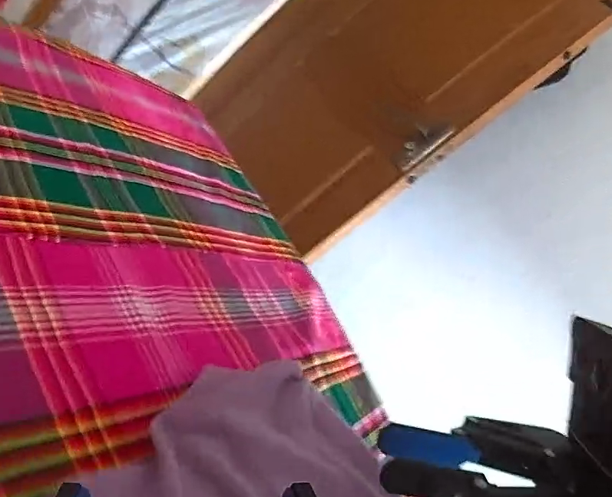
depth check: pixel (x=300, y=193) beyond pixel (x=187, y=79)?
No
Measure pixel (x=395, y=365) to the wooden door at pixel (x=425, y=35), straight line. (in cm) Just the number.
99
What's the depth of the wooden door at pixel (x=425, y=35) in this frame? (in cm) Just the number.
129
What distance separates pixel (x=40, y=187) from the camera? (in cm) Just the number.
25
the depth at pixel (x=80, y=30)? (in cm) Just the number.
144
Pixel (x=395, y=365) — depth? (in cm) Just the number.
140
Is pixel (x=456, y=254) nearer the camera than pixel (x=77, y=198), or is it the reverse?
pixel (x=77, y=198)
